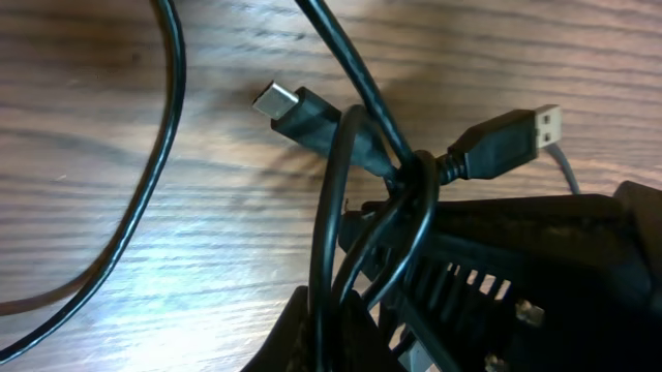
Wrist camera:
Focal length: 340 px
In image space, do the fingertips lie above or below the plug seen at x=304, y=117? below
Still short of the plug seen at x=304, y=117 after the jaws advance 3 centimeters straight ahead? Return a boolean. false
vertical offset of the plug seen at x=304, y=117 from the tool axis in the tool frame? up by 5.0 centimeters
